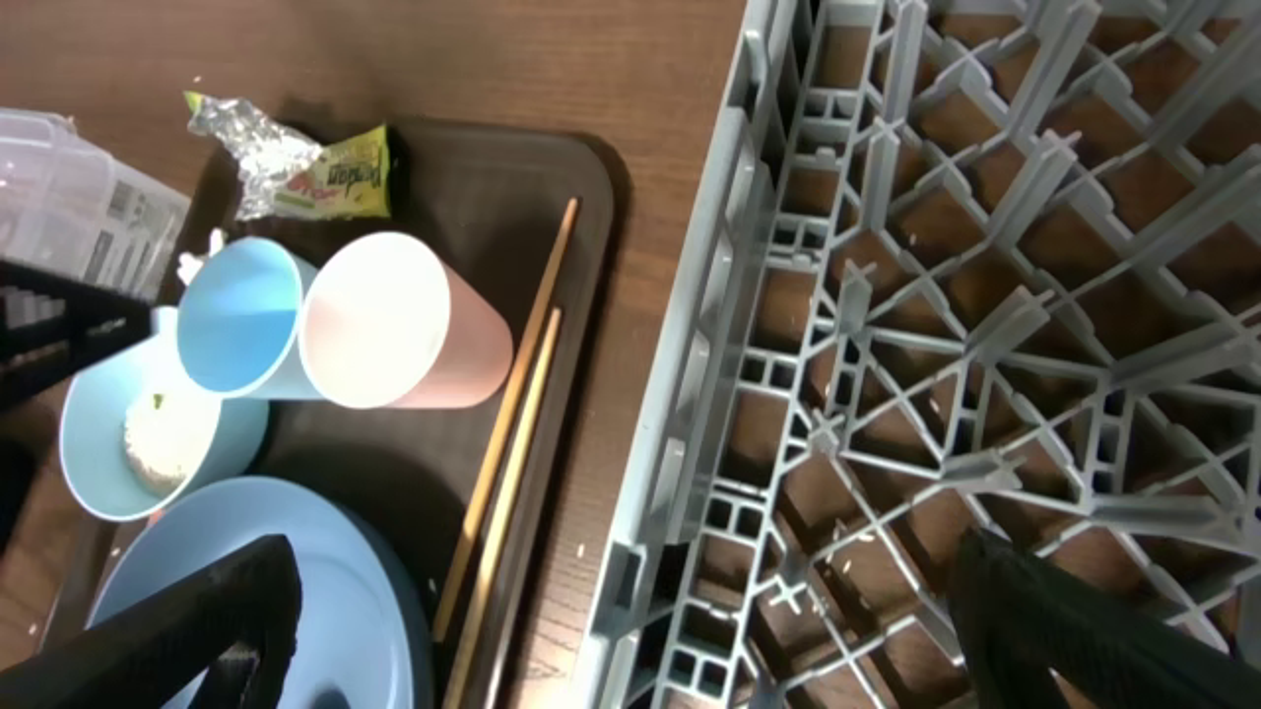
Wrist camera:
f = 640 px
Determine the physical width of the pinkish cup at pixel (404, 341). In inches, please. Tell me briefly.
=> Just about 3.6 in.
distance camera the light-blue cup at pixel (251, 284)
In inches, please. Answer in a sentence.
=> Its depth is about 12.5 in.
